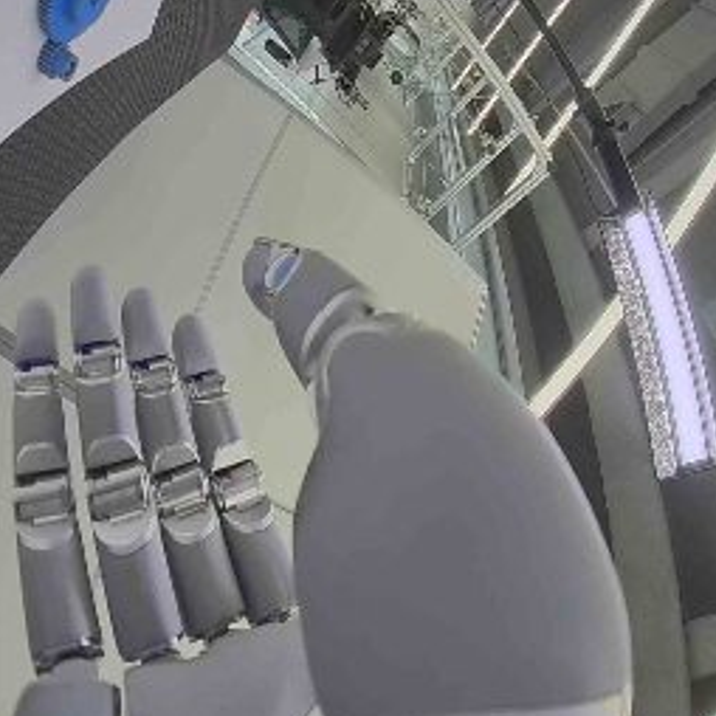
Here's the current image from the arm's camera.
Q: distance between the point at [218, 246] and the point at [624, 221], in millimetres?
My estimate is 981 millimetres.
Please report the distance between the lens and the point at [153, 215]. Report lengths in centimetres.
I'd say 93.4 centimetres.
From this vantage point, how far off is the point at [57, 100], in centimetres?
It's roughly 20.1 centimetres from the lens.
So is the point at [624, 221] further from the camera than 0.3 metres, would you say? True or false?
True
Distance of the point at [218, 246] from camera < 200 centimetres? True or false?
True
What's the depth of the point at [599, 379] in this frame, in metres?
I'd estimate 1.867 metres.
